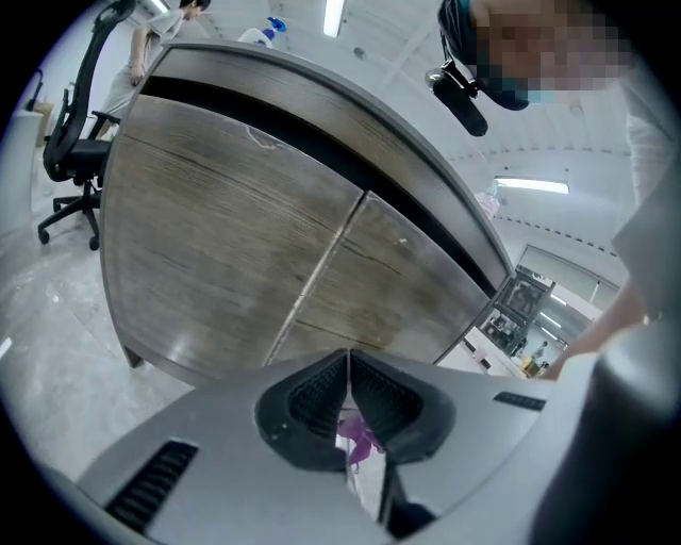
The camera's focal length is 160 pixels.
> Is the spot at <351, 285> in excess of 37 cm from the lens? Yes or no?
no
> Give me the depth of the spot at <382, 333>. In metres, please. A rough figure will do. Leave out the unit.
0.26
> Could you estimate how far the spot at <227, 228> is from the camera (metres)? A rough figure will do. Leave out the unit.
0.15
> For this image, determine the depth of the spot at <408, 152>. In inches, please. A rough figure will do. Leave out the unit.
6
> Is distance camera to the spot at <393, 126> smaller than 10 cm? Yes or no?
no
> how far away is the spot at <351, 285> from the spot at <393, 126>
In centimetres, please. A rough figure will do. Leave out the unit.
20
